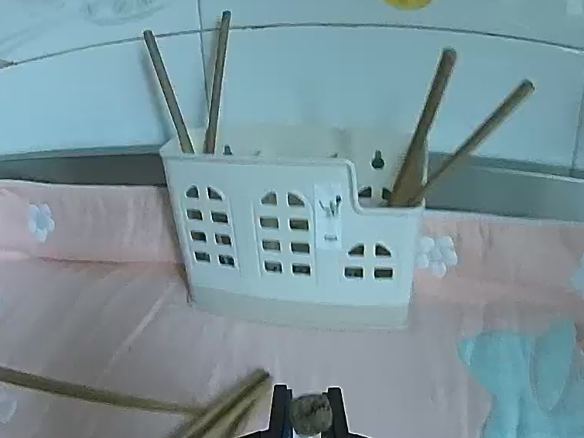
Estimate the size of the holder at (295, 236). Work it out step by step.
Real span ~ 18.7 cm
Opposite edges: (175, 223), (418, 228)
Span in the image = sqrt((418 - 175)**2 + (228 - 223)**2) = 243 px
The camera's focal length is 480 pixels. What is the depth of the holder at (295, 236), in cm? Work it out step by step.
Depth = focal length * real span / span in the image = 480 * 18.7 / 243 = 36.9 cm
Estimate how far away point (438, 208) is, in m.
0.390
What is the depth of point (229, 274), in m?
0.382
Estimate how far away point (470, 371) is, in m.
0.337
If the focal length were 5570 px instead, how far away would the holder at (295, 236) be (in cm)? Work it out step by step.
Depth = focal length * real span / span in the image = 5570 * 18.7 / 243 = 428.6 cm
